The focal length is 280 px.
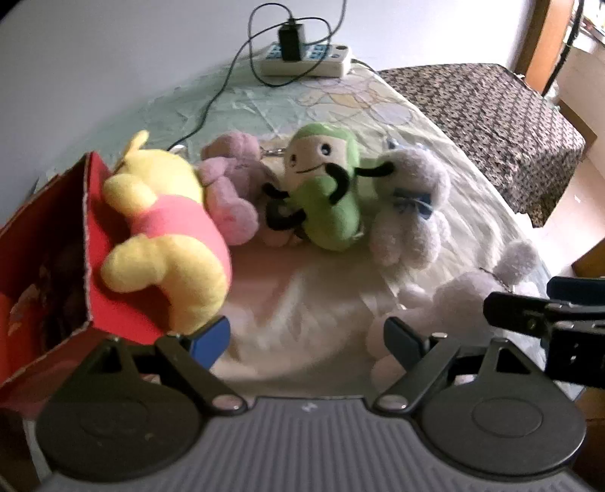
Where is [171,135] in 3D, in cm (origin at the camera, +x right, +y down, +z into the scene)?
(-22.4, -18.6, 38.3)

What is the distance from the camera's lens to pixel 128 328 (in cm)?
16.1

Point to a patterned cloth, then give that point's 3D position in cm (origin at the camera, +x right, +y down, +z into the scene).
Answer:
[492,121], at (45.0, -32.5, 54.2)

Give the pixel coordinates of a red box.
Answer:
[42,265]

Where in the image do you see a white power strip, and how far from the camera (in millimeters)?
(306, 59), 402 millimeters

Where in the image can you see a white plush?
(412, 204)

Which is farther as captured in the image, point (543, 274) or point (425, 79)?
point (425, 79)

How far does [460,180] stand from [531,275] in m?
0.144

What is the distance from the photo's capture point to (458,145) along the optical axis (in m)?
0.502

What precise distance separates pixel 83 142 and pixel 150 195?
48.4cm

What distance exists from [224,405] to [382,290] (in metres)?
0.213

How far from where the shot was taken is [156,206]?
0.182 m

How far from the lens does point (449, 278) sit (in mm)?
252

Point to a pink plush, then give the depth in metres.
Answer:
[231, 189], 0.248 metres

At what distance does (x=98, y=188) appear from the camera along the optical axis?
0.616 ft

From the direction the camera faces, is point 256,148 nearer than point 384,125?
Yes

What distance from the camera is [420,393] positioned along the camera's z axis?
0.062 m

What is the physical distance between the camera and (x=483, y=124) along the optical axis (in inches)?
21.03

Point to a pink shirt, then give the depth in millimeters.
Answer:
[179, 216], 180 millimeters

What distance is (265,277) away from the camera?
0.263m

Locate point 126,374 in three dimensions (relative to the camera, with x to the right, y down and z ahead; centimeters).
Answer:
(-5.3, 3.5, 6.2)

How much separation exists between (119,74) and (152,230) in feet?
1.583

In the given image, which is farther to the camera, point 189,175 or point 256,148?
point 256,148
